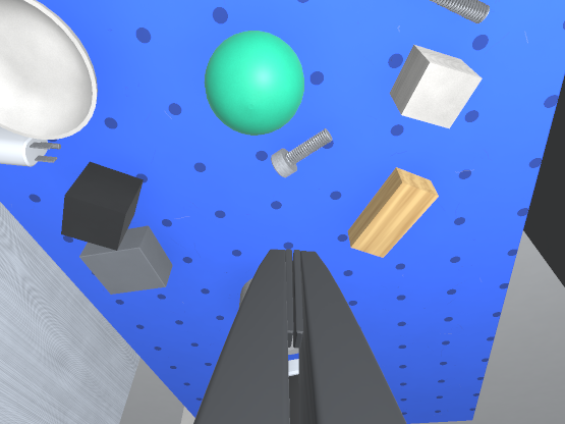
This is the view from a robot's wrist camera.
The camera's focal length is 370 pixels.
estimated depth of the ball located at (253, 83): 211 mm
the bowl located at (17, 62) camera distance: 262 mm
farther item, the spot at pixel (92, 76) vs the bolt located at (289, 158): The bolt located at (289, 158)
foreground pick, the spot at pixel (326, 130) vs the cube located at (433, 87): The cube located at (433, 87)
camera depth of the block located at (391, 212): 330 mm
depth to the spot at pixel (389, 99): 285 mm
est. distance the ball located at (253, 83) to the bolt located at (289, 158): 98 mm
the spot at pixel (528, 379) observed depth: 1925 mm
